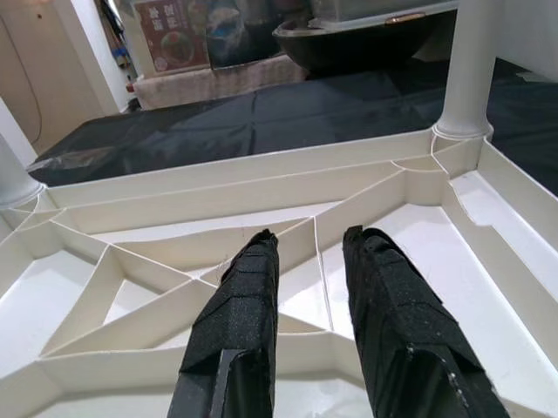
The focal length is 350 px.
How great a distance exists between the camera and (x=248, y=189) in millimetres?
316

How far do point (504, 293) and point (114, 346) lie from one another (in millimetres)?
230

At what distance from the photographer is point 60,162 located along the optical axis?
0.561 meters

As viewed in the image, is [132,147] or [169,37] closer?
[132,147]

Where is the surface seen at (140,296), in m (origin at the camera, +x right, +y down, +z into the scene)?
(-0.102, 0.067, 0.259)

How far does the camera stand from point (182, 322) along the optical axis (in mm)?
223

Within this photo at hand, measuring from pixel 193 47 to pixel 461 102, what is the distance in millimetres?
828

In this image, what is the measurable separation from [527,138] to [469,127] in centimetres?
11.5

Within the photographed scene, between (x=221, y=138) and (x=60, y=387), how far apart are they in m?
0.385

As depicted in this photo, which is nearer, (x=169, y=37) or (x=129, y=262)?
(x=129, y=262)

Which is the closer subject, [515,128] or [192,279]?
[192,279]

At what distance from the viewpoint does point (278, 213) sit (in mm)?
316

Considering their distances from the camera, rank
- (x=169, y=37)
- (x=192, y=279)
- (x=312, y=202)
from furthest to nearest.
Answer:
(x=169, y=37) > (x=312, y=202) > (x=192, y=279)

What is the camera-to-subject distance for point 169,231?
0.327m

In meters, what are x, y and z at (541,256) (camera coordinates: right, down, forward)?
(0.163, 0.032, 0.219)

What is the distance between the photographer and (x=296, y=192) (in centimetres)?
31.3

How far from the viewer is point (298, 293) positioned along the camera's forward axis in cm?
23.1

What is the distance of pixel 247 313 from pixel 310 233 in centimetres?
18.5

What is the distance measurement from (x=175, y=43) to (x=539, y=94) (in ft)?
2.760

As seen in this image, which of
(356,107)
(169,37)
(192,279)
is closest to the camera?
(192,279)

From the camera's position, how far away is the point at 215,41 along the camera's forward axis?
929 mm

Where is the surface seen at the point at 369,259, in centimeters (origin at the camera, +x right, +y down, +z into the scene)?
(2.1, 1.2, 8.1)

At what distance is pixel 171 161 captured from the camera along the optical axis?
48.5 cm
